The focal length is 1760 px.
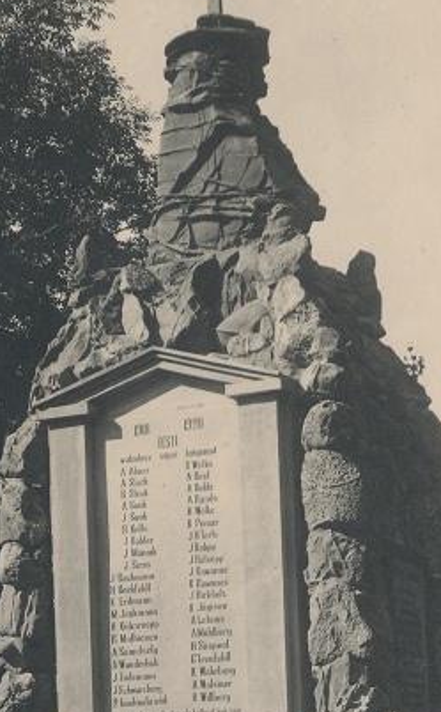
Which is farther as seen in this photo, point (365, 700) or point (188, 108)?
point (188, 108)

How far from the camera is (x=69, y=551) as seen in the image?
13.1 m

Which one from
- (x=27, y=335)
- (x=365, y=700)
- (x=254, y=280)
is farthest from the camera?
(x=27, y=335)

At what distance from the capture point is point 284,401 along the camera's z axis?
12443 millimetres

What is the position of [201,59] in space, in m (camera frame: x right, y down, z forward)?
(-0.16, -2.41, 14.48)

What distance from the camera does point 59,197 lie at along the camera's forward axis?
2046cm

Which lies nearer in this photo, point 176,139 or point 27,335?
point 176,139

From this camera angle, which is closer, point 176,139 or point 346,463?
point 346,463

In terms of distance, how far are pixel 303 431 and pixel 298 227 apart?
2040 mm

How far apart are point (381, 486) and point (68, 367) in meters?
2.61

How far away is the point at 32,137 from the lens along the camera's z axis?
20182 millimetres

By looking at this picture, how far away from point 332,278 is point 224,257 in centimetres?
104

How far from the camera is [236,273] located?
13455mm

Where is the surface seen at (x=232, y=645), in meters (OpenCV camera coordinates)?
(0.09, 2.04, 12.36)

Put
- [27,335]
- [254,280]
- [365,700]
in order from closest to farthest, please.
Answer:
1. [365,700]
2. [254,280]
3. [27,335]

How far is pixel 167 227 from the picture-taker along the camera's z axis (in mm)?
14208

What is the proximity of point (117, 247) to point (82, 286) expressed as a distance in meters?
3.62

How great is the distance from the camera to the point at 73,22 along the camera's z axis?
20.3 metres

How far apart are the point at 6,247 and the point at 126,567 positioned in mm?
7598

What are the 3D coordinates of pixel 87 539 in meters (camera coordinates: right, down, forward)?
(-0.98, 1.35, 12.96)

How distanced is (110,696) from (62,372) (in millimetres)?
2528

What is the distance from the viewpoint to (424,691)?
13.6 metres

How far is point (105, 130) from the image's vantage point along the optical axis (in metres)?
20.5
